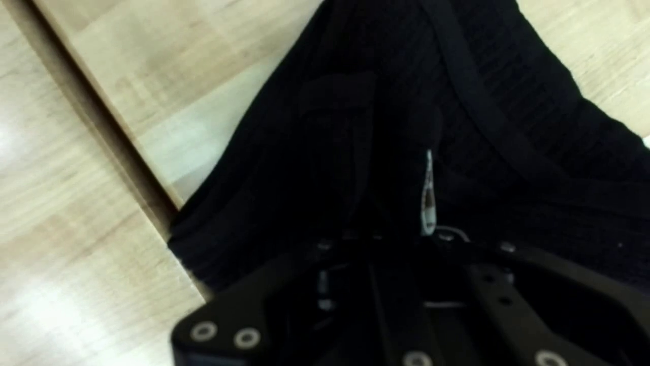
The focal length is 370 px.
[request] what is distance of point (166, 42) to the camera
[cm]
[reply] Maybe 17.2 centimetres.
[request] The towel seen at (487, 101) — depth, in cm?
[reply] The towel seen at (487, 101) sits about 17.4 centimetres away.
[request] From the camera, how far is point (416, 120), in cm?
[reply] About 14.1 centimetres from the camera.
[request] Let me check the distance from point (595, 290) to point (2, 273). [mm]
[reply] Close to 248 millimetres.
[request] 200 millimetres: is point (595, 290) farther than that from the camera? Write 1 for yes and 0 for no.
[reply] 0
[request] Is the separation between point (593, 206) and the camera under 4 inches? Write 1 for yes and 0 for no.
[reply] 0
